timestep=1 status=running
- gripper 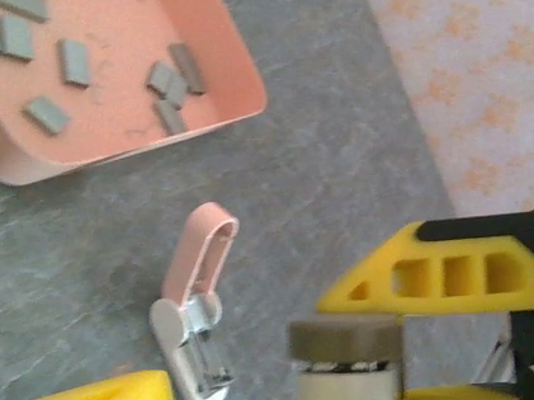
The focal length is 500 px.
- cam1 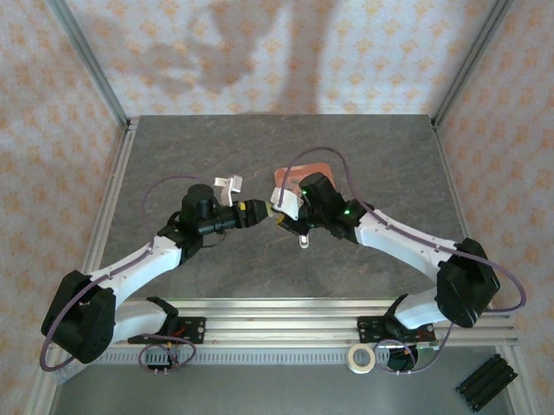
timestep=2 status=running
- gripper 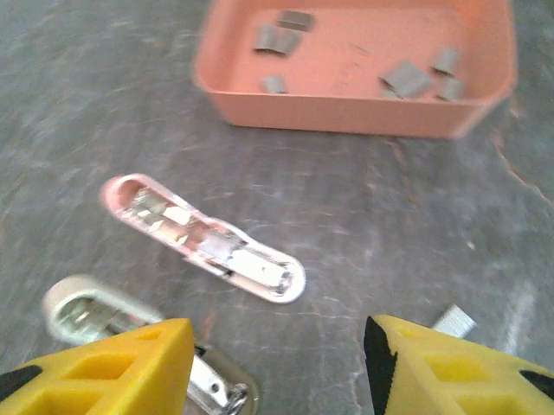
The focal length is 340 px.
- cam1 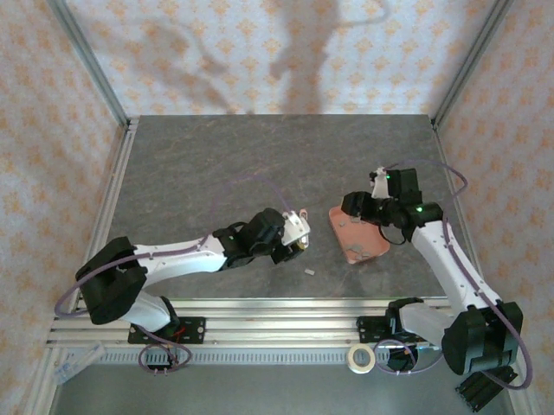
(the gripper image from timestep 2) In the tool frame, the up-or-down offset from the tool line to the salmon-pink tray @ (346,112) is 3.6 cm up.
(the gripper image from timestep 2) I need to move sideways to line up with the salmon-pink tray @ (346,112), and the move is 4.0 cm to the right.
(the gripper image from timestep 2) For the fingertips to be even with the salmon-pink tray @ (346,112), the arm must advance 13.5 cm.
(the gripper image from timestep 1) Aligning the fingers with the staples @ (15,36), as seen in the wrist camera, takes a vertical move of 4.1 cm up.
